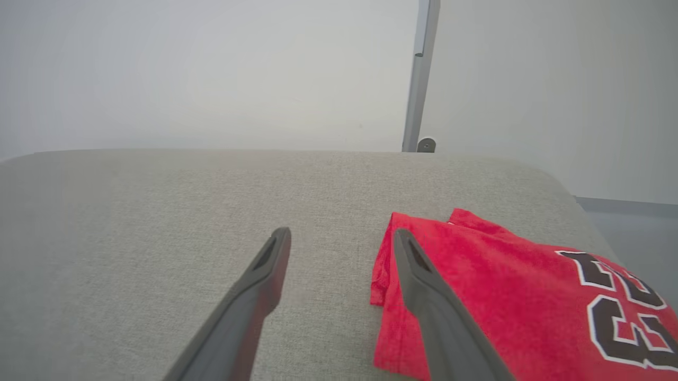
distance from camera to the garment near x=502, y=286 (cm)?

20.6 cm

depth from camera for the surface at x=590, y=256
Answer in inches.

8.5 in

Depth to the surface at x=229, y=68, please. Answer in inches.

22.0 in

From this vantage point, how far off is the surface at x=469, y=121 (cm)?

66.0 cm

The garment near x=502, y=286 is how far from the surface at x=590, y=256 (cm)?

8.7 cm

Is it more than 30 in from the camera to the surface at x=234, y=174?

no

